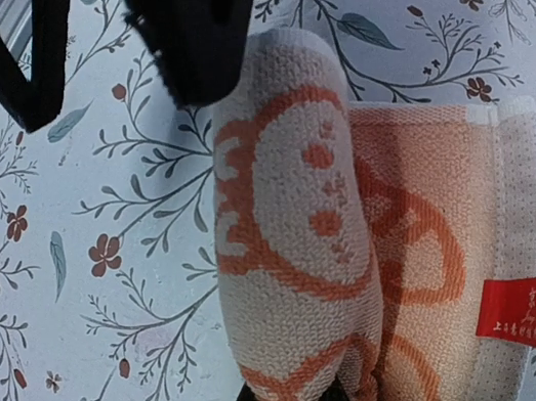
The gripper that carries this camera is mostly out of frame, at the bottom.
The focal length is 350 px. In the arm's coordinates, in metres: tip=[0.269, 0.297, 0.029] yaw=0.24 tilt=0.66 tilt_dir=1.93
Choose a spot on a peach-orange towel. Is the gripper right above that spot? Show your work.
Peach-orange towel: pixel (404, 211)
Going straight down, the gripper lands at: (299, 367)
Offset right in the picture ≈ 0.035 m
Offset up in the picture ≈ 0.051 m
Picture right, in the arm's axes = (cos(yaw), sin(yaw)) = (cos(0.24), sin(0.24)) = (0.971, 0.238)
Picture up, in the arm's axes = (-sin(yaw), cos(yaw)) = (-0.238, 0.971)
Move = offset right × picture right + offset up × picture up = 0.035 × (0.971, 0.238) + 0.051 × (-0.238, 0.971) = (0.022, 0.058) m
Goal = tip + move = (0.269, 0.297) + (0.022, 0.058) = (0.291, 0.355) m
Distance to move = √(0.022² + 0.058²) = 0.062 m
Lined up (within 0.02 m)? 0.062 ≥ 0.02, so no
